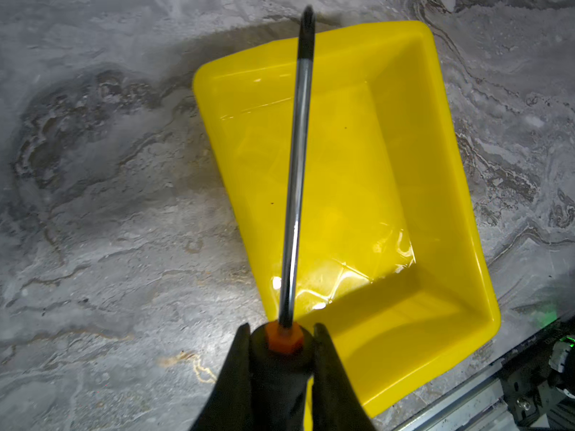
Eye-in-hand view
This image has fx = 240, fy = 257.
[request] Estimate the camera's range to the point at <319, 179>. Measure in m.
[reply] 0.235 m
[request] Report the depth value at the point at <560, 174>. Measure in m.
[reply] 0.320 m
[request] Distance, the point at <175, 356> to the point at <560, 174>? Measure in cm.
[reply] 50.1 cm
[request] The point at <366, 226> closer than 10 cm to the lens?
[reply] no
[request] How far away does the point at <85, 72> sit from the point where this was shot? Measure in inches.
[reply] 7.4 in
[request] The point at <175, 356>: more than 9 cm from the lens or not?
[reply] yes
